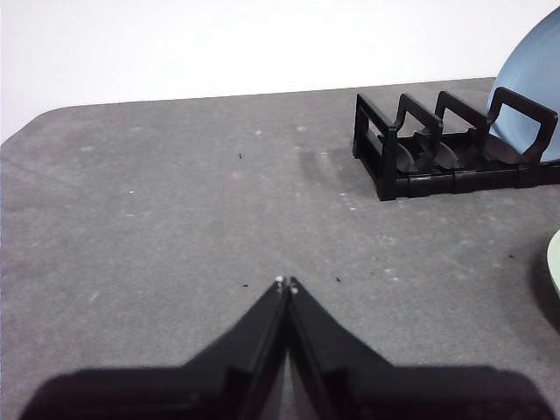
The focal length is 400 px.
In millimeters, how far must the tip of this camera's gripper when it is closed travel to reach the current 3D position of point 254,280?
182

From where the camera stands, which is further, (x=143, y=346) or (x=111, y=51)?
(x=111, y=51)

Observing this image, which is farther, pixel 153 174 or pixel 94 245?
pixel 153 174

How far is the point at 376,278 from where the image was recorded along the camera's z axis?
30.8cm

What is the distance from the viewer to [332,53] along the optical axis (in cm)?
73.3

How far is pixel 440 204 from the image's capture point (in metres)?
0.394

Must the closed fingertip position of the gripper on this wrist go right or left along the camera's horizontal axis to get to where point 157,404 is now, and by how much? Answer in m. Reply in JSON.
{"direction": "left", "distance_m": 0.017}

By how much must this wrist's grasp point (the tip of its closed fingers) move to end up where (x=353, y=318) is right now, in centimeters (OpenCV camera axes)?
(4.6, 4.8, 14.2)

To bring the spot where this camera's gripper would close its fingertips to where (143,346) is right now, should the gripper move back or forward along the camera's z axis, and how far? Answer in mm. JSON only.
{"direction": "forward", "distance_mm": 129}

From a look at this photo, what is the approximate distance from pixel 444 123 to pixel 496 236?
27.1 centimetres

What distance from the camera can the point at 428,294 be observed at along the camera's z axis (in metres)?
0.291

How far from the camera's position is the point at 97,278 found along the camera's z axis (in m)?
0.319

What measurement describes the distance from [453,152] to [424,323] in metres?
0.226

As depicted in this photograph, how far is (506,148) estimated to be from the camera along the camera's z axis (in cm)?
43.7

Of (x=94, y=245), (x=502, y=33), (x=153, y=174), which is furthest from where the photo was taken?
(x=502, y=33)

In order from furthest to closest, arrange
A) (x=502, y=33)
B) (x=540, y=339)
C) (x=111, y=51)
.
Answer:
1. (x=502, y=33)
2. (x=111, y=51)
3. (x=540, y=339)

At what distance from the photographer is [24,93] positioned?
70.3cm

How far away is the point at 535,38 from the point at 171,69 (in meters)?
0.558

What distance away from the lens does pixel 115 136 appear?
0.582 meters

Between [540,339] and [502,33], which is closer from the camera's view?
[540,339]

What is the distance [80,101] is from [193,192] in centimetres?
43.7

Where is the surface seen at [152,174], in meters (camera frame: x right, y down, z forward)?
(-0.159, -0.043, 0.473)

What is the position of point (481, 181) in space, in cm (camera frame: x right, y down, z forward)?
(19.9, -3.0, 40.7)

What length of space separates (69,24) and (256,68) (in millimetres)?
316

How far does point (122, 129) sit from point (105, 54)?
0.585 feet

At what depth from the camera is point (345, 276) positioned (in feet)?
1.021

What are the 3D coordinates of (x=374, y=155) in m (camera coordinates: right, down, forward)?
(0.097, -0.061, 0.441)
